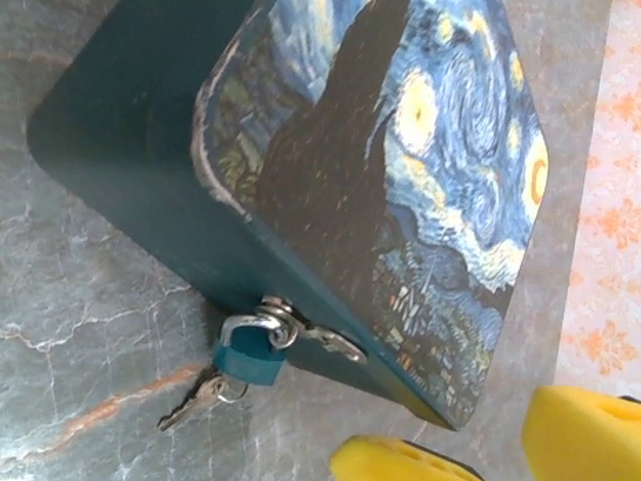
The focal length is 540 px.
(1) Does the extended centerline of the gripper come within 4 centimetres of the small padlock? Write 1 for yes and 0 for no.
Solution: 0
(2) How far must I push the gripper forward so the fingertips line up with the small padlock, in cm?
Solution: 7.5
